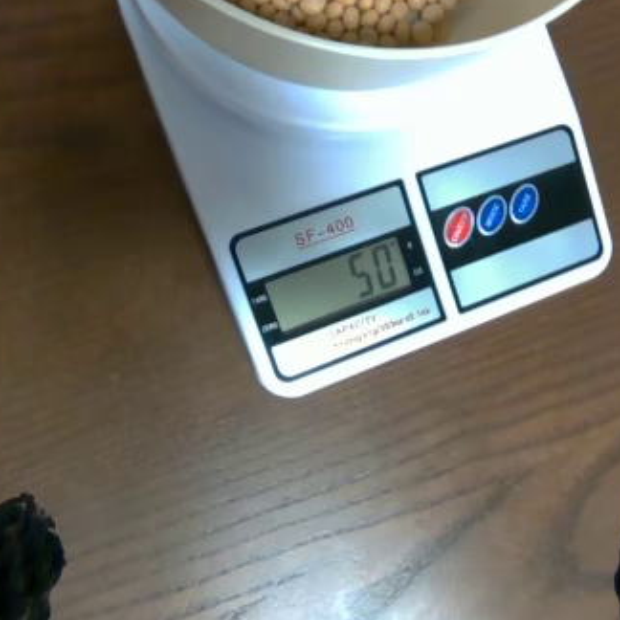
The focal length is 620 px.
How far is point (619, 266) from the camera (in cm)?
26.8
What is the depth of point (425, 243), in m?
0.232
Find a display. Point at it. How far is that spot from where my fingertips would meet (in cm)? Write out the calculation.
Where the fingertips would meet: at (338, 544), depth ≈ 9.5 cm
Display: at (358, 276), depth ≈ 22.7 cm
Ahead = object depth - fingertip depth = 22.7 - 9.5 = 13.2 cm
Right of the fingertips ≈ 0.6 cm
Down from the fingertips ≈ -5.1 cm
Distance = √(ahead² + right² + down²) = √(13.2² + 0.6² + (-5.1)²) = 14.2 cm
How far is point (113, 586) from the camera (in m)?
0.224
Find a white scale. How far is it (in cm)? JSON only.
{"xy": [400, 201], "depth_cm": 22.8}
